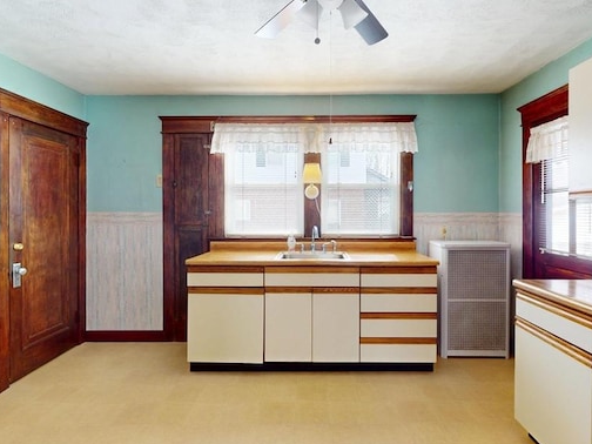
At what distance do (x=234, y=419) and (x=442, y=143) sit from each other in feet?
10.1

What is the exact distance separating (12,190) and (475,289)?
387 cm

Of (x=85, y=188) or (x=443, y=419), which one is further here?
(x=85, y=188)

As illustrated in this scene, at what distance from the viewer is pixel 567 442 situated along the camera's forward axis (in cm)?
177

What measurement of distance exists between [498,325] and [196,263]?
2.67 meters

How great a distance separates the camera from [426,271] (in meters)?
3.12

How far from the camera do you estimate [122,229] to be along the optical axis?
4036mm

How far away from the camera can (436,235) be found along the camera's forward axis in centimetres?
389

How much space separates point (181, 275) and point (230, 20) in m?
2.49

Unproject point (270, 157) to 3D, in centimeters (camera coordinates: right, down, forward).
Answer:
(-25, -65, 395)

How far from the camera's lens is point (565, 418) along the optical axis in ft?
5.86

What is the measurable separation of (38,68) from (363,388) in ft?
11.9

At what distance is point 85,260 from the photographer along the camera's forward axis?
403cm

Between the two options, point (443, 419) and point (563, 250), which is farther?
point (563, 250)

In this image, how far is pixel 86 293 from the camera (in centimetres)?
405

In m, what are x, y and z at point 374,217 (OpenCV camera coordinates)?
(0.79, -0.04, 3.92)

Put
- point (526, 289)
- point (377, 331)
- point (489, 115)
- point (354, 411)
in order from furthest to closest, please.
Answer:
point (489, 115), point (377, 331), point (354, 411), point (526, 289)

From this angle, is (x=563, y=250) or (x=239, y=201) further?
(x=239, y=201)

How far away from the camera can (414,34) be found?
255 cm

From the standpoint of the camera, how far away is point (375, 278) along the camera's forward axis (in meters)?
3.15

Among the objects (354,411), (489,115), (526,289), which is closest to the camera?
(526,289)

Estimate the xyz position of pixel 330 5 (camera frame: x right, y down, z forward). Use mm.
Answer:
(145, -896, 1597)

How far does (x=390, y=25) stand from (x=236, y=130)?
1890mm
